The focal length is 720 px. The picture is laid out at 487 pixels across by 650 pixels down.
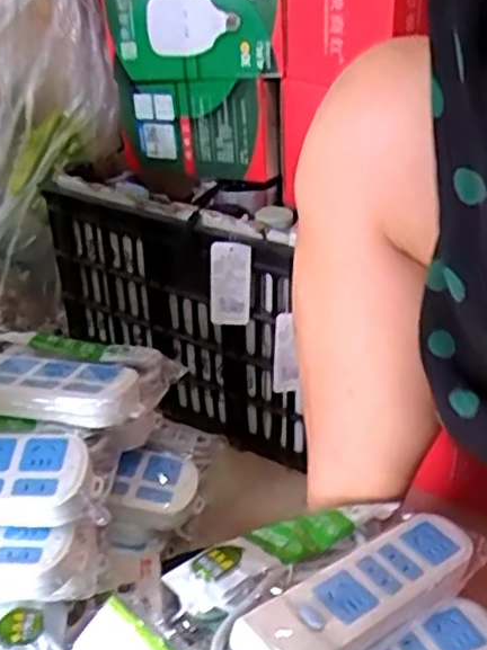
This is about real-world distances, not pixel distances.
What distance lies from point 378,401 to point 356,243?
112 mm

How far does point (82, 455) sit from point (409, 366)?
0.26 meters

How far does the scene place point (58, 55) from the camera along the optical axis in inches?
34.91

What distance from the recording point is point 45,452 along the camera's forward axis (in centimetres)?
56.6

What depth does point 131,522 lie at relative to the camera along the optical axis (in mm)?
666

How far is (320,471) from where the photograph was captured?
1.861ft

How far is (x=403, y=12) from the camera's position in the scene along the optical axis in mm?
621

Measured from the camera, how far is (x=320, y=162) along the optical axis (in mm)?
477

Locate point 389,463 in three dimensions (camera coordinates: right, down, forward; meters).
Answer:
(0.109, 0.103, 0.530)

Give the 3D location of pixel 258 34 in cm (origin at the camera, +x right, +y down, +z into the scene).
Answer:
(1.5, -28.0, 71.6)

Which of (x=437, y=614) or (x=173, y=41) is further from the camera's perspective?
(x=173, y=41)

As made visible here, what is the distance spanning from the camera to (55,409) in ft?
1.97

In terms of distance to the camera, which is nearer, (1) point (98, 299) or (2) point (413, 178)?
(2) point (413, 178)

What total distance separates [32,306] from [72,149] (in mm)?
270

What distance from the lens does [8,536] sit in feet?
1.78

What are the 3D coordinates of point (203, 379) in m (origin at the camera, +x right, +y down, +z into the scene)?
(-0.048, 0.065, 0.857)

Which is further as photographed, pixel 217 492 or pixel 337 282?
pixel 217 492

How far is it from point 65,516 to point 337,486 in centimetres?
21.1

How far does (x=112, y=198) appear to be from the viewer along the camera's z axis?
0.82 metres

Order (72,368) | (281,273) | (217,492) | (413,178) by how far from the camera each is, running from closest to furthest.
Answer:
(413,178), (72,368), (281,273), (217,492)

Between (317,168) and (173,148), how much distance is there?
0.39m

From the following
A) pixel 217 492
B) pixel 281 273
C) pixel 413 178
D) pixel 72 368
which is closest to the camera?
pixel 413 178

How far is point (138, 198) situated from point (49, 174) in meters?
0.16
